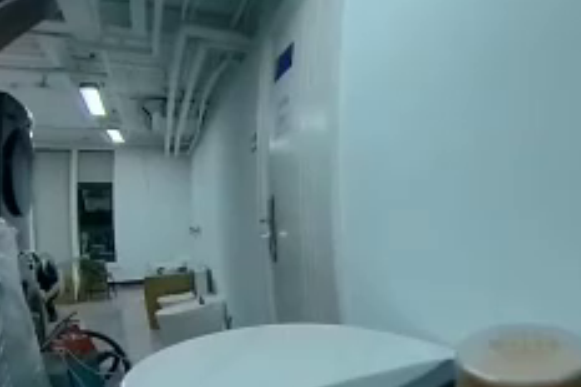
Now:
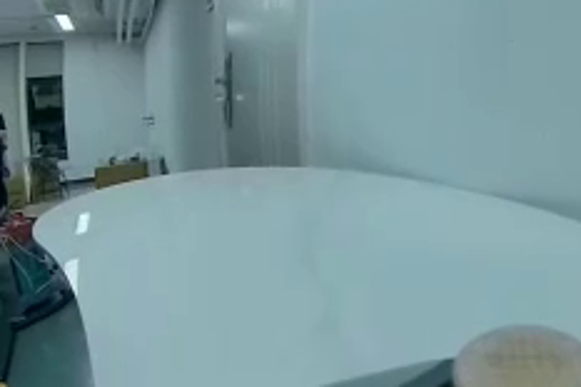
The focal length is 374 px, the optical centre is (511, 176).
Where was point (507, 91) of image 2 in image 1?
[509, 284]
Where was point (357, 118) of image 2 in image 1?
[390, 283]
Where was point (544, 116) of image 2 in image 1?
[540, 308]
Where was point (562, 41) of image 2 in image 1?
[548, 249]
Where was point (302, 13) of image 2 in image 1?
[337, 181]
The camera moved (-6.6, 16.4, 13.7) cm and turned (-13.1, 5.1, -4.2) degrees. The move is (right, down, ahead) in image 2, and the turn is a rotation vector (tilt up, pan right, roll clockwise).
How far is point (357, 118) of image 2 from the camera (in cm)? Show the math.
Same point in image 1: (390, 283)
Lens distortion: too large to triangulate
Depth by eye ≈ 78.0 cm
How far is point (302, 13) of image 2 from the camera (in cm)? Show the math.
Same point in image 1: (337, 181)
Lens distortion: too large to triangulate
Depth by eye ≈ 87.9 cm
